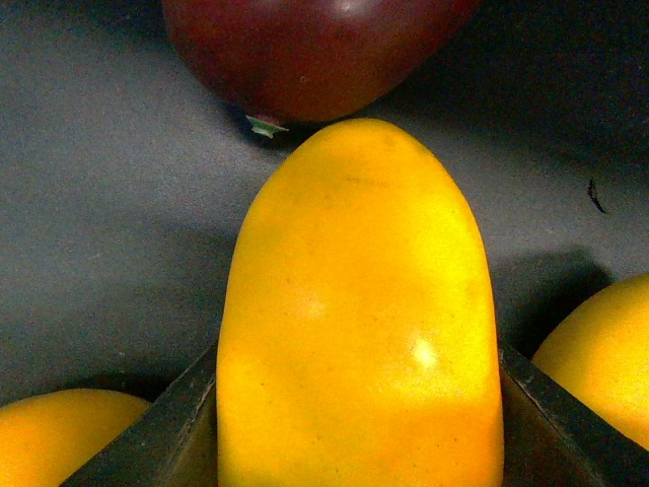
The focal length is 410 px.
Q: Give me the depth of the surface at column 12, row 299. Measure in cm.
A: 10.8
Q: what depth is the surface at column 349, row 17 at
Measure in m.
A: 0.066
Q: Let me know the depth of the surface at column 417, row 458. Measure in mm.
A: 65
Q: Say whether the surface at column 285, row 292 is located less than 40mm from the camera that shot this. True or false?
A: False.
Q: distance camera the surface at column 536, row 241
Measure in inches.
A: 5.2
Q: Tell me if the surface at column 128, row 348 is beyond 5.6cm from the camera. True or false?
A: True.
